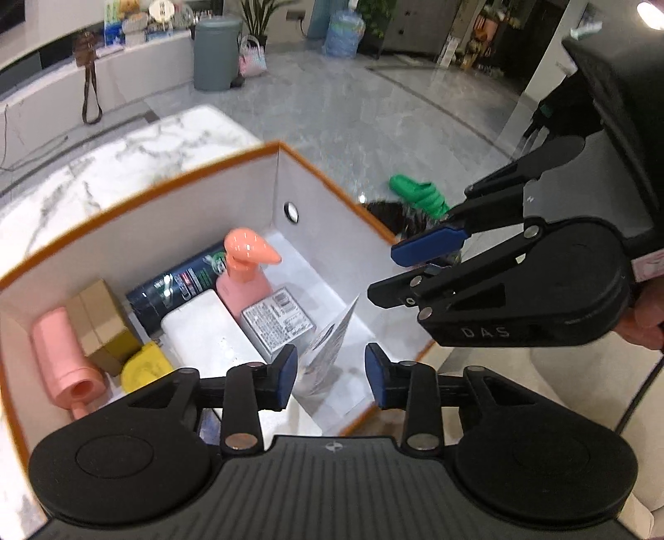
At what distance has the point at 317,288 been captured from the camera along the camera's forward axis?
1.026ft

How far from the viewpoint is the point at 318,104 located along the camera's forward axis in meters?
1.389

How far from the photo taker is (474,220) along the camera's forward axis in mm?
158

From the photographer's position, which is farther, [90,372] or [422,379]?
[90,372]

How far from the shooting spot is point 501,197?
0.139 meters

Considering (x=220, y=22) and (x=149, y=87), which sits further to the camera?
(x=149, y=87)

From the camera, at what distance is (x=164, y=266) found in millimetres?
260

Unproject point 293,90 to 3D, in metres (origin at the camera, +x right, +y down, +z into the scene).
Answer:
(-0.215, -0.997, 1.438)

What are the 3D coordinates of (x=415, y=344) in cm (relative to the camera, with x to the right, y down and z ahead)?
(6.9, 5.7, 25.0)

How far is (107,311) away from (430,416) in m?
0.233

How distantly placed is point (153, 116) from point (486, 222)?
4.918 feet

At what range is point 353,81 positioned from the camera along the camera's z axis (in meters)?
1.696

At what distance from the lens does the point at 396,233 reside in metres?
0.715

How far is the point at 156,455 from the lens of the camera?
0.163 ft

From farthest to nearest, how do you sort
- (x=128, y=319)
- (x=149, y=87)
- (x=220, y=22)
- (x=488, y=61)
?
(x=488, y=61), (x=149, y=87), (x=220, y=22), (x=128, y=319)

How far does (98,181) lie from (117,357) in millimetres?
291

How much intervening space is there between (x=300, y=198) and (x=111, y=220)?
0.167 meters
